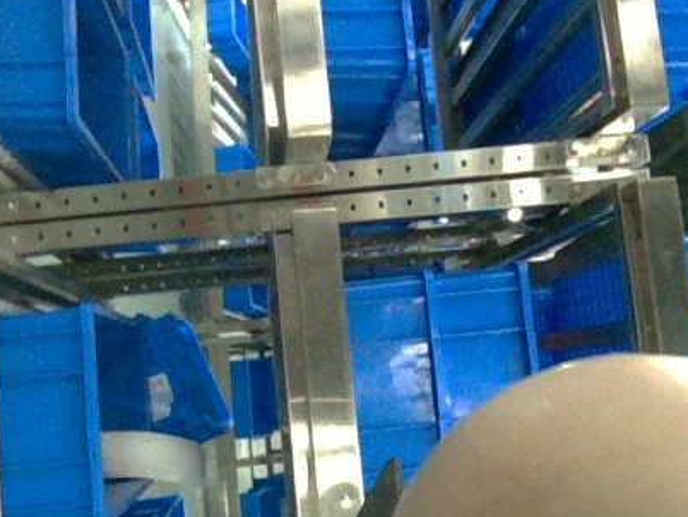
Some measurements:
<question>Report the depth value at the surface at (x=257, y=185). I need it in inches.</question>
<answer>48.1in</answer>
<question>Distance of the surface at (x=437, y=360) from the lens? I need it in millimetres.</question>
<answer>1079mm</answer>
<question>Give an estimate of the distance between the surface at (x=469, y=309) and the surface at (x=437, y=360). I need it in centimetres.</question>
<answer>10.1cm</answer>
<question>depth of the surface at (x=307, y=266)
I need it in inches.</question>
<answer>42.8in</answer>
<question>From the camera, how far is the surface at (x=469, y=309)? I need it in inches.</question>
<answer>43.4in</answer>
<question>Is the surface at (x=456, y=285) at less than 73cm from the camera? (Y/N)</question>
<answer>N</answer>
